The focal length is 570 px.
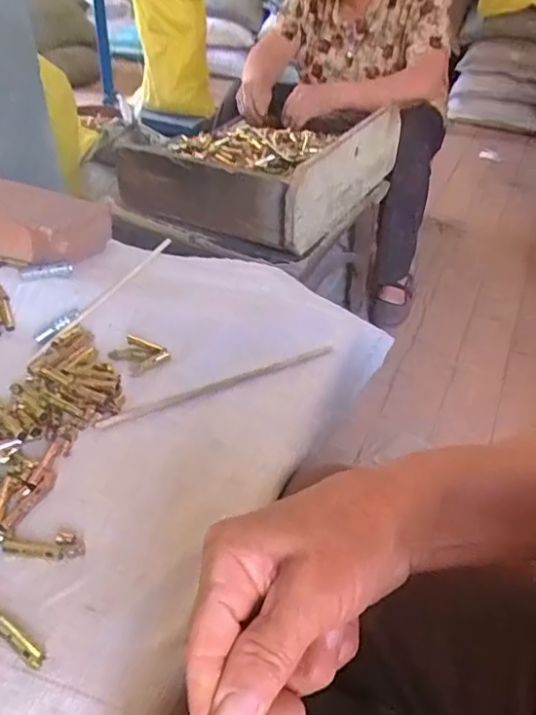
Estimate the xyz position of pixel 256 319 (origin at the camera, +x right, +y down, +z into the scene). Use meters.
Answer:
(-0.011, -0.036, 0.545)

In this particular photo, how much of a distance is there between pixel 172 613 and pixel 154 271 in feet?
1.249

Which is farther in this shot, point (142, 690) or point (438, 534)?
point (142, 690)

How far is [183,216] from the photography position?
100.1 centimetres

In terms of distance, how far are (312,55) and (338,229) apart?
2.065ft

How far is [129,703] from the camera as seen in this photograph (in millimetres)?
303

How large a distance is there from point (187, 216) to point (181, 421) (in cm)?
61.2

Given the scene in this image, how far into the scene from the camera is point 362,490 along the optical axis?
246 millimetres

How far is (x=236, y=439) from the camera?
1.457ft

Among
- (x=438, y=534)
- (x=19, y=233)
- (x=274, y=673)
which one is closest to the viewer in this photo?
(x=274, y=673)

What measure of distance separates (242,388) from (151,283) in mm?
178

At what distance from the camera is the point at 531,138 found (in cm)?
249.1

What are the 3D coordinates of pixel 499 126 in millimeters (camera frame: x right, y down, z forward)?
(1014, -1014, 2486)

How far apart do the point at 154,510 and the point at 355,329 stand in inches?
10.88

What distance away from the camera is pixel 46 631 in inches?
13.02

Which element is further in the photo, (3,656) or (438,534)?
(3,656)

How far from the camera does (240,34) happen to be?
2.443 metres

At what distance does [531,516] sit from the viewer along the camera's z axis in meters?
0.278

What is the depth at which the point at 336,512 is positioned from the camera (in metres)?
0.236

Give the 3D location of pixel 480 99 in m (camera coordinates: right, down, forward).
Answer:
(0.934, -1.131, 2.489)

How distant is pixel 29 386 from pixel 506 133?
2.560 meters

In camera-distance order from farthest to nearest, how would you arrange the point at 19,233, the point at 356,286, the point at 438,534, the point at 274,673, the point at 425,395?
the point at 356,286, the point at 425,395, the point at 19,233, the point at 438,534, the point at 274,673
